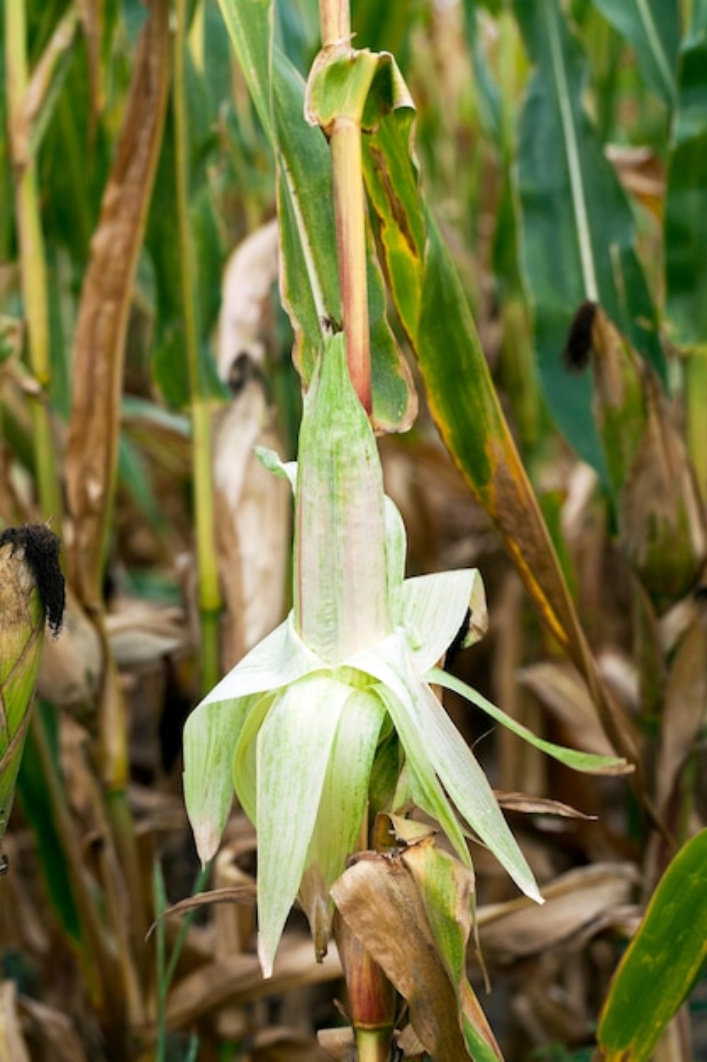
Find the depth of pixel (17, 674). A rough figure will do. Spell it out.
Answer: Thirty-eight inches.
What's nearer the camera in this picture, pixel (382, 163) or the green husk leaf at pixel (339, 518)?
Answer: The green husk leaf at pixel (339, 518).
Work out how far the pale green husk is from the camera's viewpoint. A rough figure will do. Spell it out.
Answer: Thirty-seven inches.
